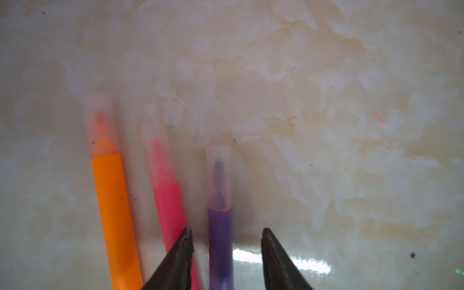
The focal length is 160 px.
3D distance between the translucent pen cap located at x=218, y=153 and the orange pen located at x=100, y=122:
7.5 cm.
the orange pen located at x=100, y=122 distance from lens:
10.0 cm.
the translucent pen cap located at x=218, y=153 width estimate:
1.5 cm.
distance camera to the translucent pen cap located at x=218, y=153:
10.7 cm.
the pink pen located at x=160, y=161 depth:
10.4 cm.
